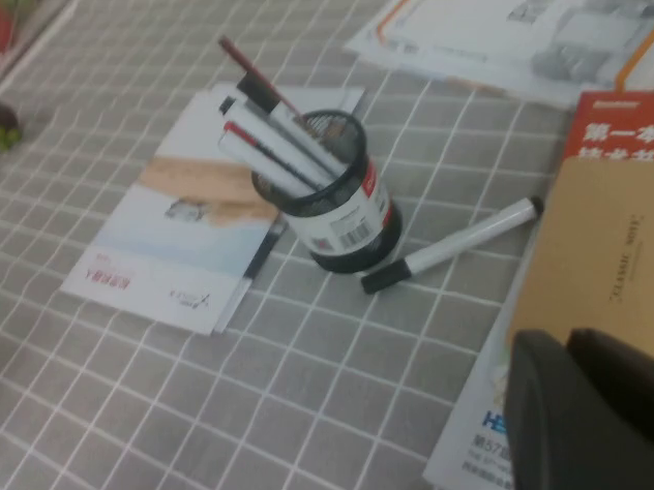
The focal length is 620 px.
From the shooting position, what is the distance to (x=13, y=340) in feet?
2.062

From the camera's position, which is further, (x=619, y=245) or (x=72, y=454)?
(x=72, y=454)

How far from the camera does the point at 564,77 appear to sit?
1.609 ft

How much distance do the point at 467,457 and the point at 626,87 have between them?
0.282 metres

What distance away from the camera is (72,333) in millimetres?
595

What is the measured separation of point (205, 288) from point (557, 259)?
11.71 inches

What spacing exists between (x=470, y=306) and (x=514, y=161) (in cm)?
12.6

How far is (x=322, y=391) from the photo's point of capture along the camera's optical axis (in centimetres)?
44.6

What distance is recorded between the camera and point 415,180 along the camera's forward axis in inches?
20.22

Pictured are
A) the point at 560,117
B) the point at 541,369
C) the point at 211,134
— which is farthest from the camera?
the point at 211,134

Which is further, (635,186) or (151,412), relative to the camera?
(151,412)

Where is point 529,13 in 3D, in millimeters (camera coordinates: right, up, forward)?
(173, 199, 546)

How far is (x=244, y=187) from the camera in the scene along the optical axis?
1.961 feet

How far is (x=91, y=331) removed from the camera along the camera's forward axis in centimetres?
58.5

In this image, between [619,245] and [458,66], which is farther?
[458,66]

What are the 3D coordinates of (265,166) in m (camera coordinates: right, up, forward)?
(-0.038, 0.048, 0.385)

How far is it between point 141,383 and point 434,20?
0.423 metres

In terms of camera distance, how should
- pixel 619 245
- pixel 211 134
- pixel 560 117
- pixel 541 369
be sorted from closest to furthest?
pixel 541 369, pixel 619 245, pixel 560 117, pixel 211 134

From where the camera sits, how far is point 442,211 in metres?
0.484

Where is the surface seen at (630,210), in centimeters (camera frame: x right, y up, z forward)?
(18.0, 2.1, 37.7)

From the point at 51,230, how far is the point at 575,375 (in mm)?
711

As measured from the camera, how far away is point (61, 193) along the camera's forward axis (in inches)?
29.27

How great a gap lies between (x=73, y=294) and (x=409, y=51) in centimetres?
40.2
